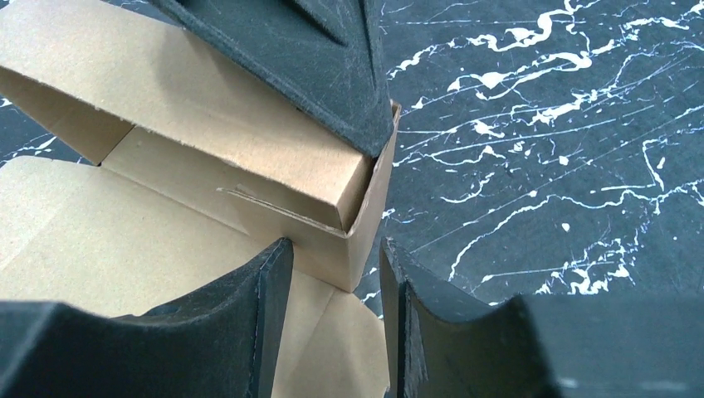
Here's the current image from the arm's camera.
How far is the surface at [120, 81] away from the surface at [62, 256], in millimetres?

about 132 millimeters

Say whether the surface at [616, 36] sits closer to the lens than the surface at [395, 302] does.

no

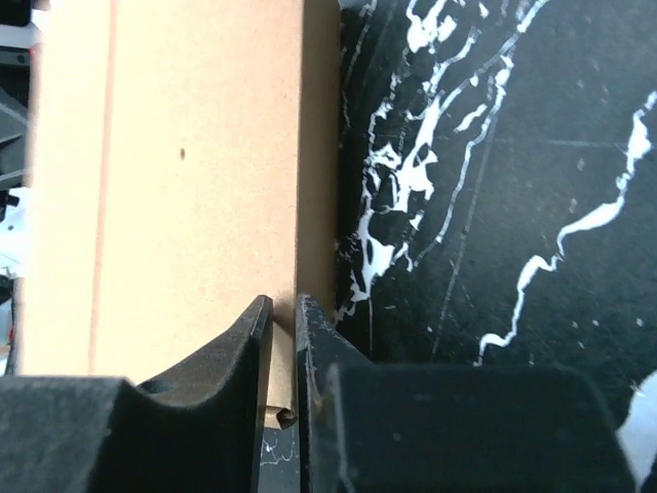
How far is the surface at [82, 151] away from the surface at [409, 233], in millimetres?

about 141 millimeters

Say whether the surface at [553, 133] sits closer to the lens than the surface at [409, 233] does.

yes

